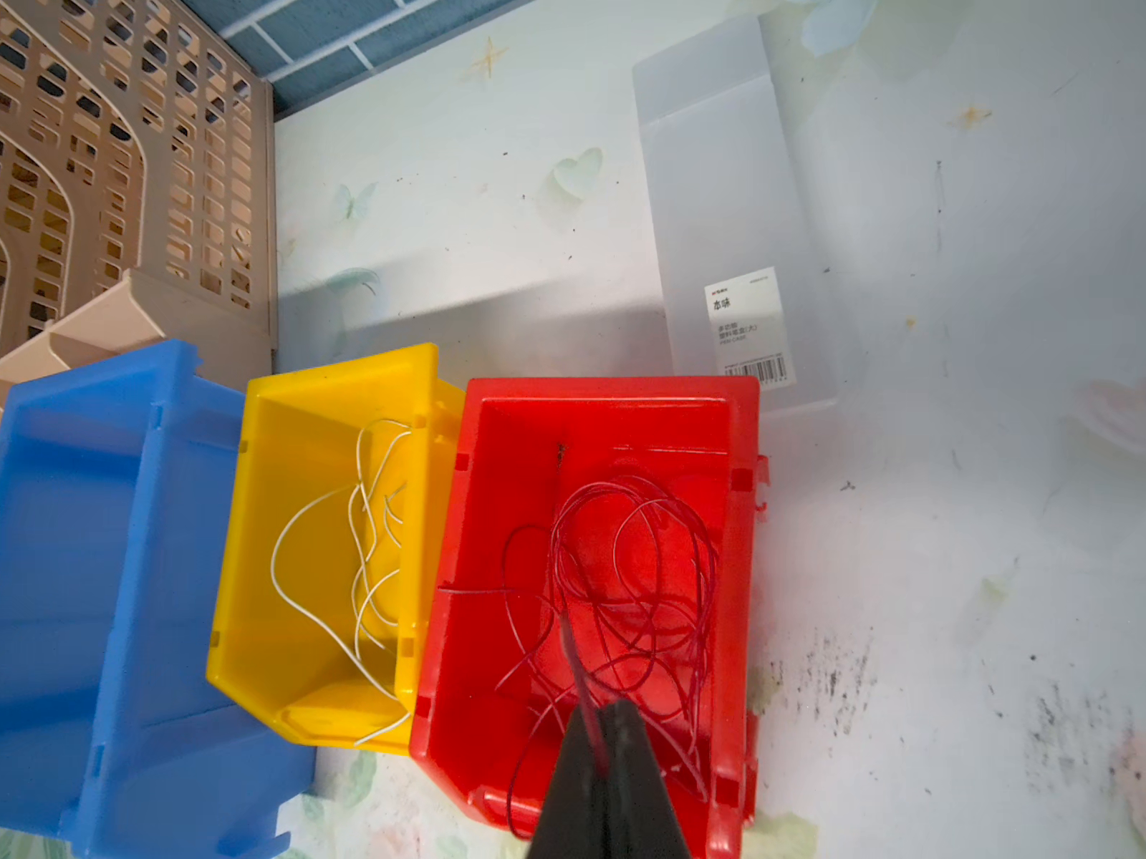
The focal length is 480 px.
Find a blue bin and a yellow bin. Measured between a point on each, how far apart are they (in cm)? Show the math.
Blue bin: pixel (57, 764), depth ≈ 27.8 cm
Yellow bin: pixel (281, 666), depth ≈ 25.4 cm
Difference in the image plane ≈ 15.8 cm
Depth difference = 27.8 − 25.4 = 2.4 cm
Straight-line distance = √(difference in the image plane² + depth difference²) = √(15.8² + 2.4²) = 16.0 cm
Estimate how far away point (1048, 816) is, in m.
0.18
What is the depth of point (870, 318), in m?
0.23
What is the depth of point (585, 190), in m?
0.31
